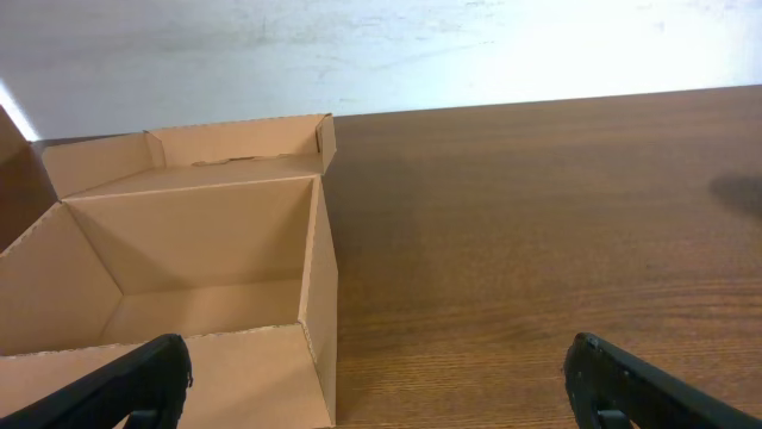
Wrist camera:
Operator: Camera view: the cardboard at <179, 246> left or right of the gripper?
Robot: Left.
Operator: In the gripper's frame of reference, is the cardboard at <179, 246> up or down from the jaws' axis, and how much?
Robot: 8.3 cm down.
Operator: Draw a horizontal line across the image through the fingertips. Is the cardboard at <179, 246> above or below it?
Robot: Above.
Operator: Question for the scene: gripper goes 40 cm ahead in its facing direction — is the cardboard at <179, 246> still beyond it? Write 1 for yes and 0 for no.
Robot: 0
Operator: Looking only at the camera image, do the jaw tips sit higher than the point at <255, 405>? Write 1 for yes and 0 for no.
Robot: 1.
